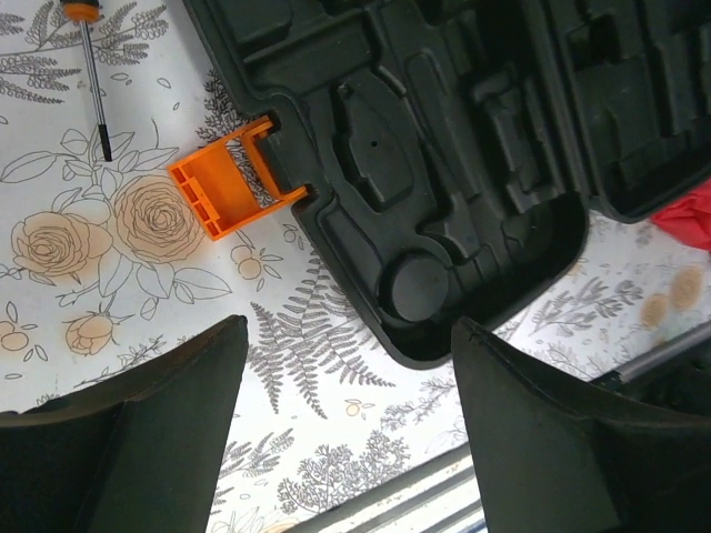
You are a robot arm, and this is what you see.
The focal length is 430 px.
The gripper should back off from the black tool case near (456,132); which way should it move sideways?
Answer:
Left.
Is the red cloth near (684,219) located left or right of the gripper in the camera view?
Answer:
Right.
